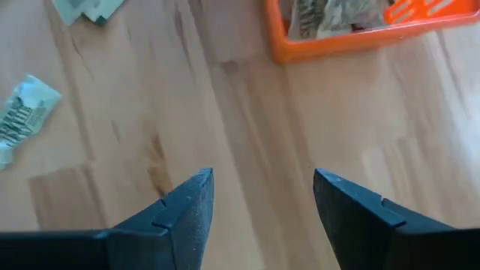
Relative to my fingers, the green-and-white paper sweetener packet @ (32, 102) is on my left.
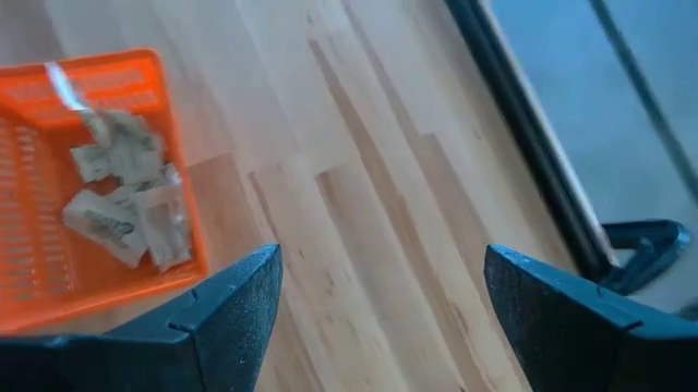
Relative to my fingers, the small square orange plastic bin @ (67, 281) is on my left.
